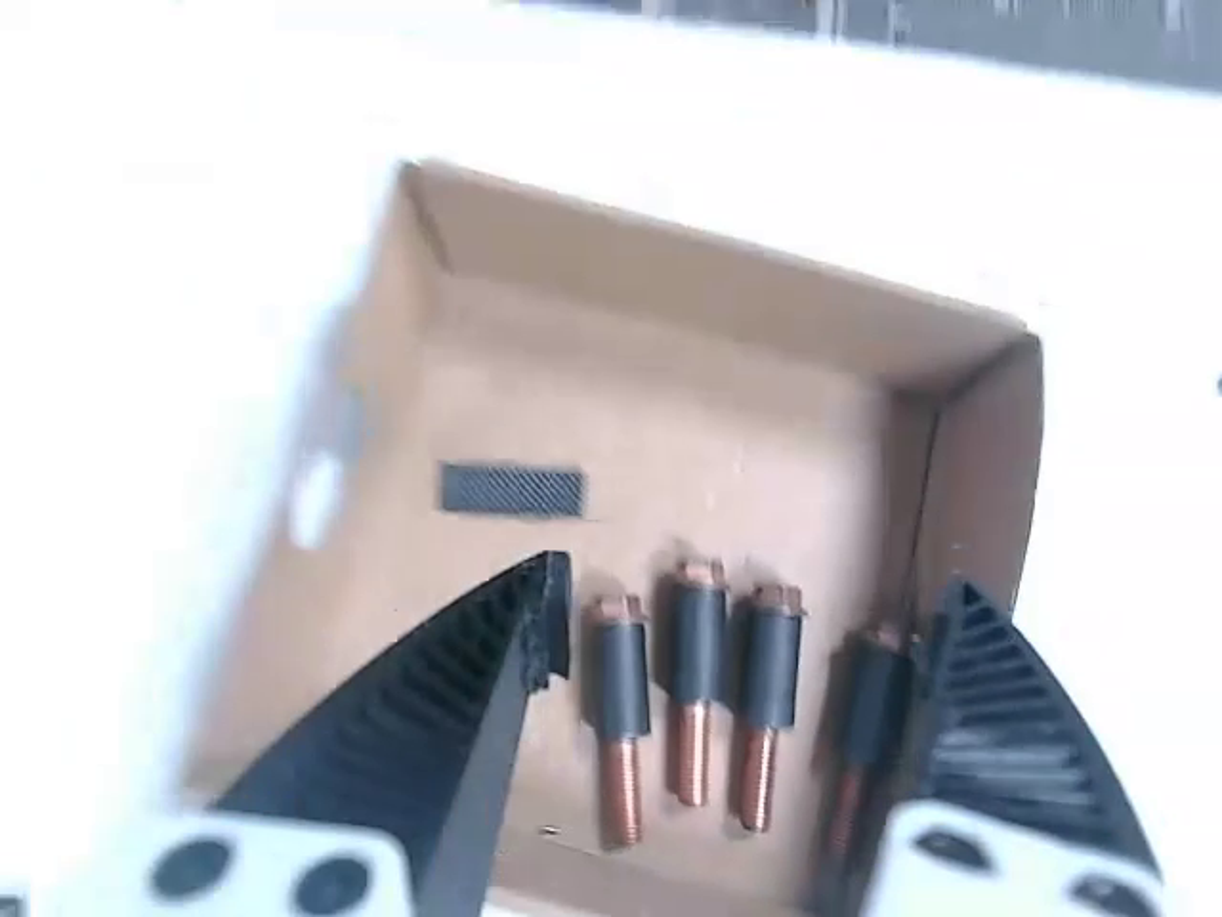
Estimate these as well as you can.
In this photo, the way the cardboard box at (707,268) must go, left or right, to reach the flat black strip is left.
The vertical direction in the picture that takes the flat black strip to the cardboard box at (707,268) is up.
